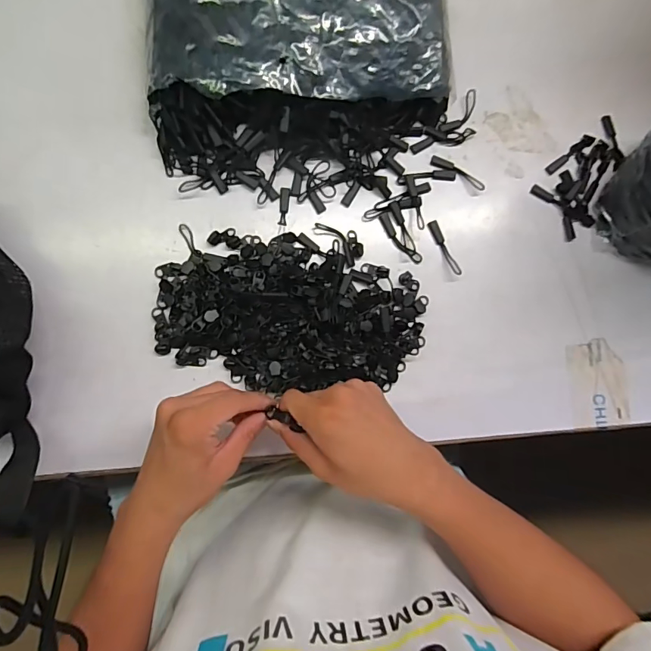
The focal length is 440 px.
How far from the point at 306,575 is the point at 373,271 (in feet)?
0.86

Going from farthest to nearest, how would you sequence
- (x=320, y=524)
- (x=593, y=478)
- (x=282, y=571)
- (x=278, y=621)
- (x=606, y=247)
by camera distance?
(x=593, y=478) → (x=606, y=247) → (x=320, y=524) → (x=282, y=571) → (x=278, y=621)

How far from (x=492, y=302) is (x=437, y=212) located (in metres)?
0.11

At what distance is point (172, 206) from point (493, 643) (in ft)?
1.34

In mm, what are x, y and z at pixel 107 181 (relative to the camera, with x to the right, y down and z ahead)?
(-204, -136, 402)

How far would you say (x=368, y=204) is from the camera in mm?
430

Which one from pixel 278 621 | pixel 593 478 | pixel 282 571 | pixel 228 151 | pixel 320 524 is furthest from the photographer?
pixel 593 478

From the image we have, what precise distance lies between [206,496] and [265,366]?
124mm

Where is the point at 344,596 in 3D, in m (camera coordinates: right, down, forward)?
(0.013, 0.182, 0.299)

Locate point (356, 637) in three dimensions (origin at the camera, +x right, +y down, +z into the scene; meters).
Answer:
(0.019, 0.189, 0.269)

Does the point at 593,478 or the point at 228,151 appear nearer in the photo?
the point at 228,151

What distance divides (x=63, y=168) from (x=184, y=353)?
0.672ft

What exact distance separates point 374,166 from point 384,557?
1.134ft

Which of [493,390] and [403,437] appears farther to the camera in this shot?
[493,390]

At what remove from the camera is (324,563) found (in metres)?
0.32

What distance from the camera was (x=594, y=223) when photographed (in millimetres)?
448

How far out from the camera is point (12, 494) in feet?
1.05

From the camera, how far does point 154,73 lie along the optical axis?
1.228 feet

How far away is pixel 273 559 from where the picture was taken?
33.5 centimetres

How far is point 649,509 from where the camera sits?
1.53m

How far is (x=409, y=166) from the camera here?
0.44 meters

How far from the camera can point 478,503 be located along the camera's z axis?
327 millimetres

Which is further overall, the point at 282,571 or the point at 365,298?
the point at 365,298
